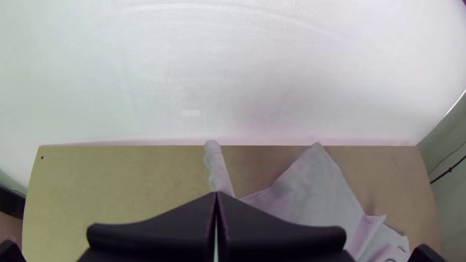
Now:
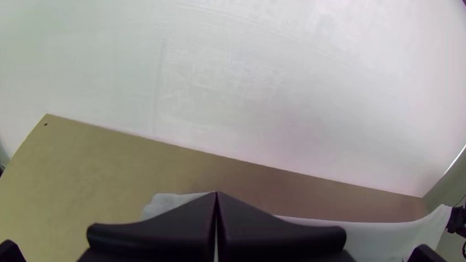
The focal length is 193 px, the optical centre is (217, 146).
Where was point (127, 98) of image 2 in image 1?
[101, 117]
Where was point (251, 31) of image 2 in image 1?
[191, 35]
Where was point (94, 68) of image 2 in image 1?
[64, 102]
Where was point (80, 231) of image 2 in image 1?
hidden
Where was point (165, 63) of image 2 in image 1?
[122, 83]
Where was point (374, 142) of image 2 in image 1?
[352, 105]
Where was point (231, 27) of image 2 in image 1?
[170, 37]
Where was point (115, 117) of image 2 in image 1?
[97, 133]
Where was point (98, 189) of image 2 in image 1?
[102, 203]
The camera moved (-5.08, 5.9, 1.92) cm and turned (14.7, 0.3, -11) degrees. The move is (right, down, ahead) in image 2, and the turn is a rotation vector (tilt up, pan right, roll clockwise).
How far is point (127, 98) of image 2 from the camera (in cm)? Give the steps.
Match in image 1: (101, 117)
Lens distortion: too large to triangulate
Estimated depth ≈ 25.9 cm
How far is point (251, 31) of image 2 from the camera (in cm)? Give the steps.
Match in image 1: (191, 35)
Lens distortion: too large to triangulate
Estimated depth ≈ 19.3 cm
